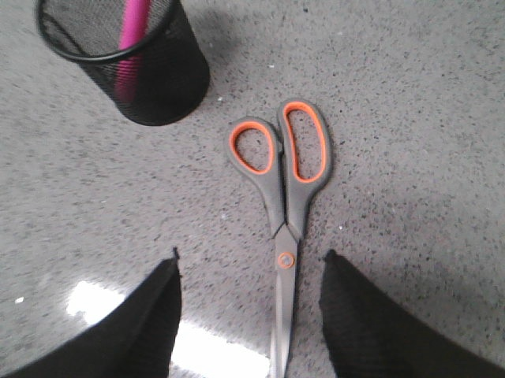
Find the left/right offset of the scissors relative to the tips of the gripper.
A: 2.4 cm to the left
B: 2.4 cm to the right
B: 2.4 cm to the right
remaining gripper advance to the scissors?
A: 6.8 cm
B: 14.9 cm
B: 14.9 cm
